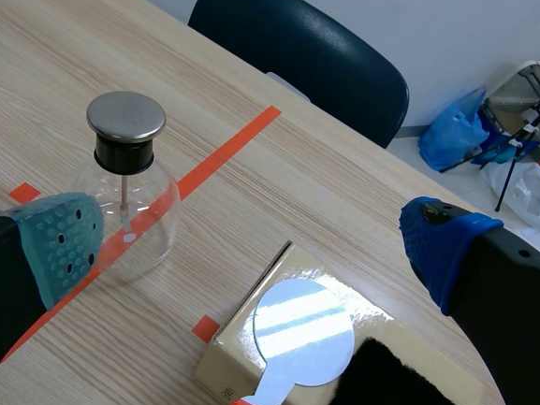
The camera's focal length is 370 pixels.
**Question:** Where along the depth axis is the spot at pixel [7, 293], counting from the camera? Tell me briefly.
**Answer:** From the viewpoint of this photo, the spot at pixel [7, 293] is 8.1 centimeters away.

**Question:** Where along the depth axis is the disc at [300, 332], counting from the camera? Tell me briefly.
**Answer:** From the viewpoint of this photo, the disc at [300, 332] is 24.0 centimeters away.

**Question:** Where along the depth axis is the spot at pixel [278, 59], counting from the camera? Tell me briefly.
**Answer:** From the viewpoint of this photo, the spot at pixel [278, 59] is 64.9 centimeters away.

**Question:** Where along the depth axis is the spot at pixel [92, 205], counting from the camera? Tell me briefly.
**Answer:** From the viewpoint of this photo, the spot at pixel [92, 205] is 10.4 centimeters away.

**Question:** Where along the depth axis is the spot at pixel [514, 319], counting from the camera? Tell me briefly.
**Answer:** From the viewpoint of this photo, the spot at pixel [514, 319] is 7.2 centimeters away.

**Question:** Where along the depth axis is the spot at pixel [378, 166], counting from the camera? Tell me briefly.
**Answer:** From the viewpoint of this photo, the spot at pixel [378, 166] is 54.2 centimeters away.

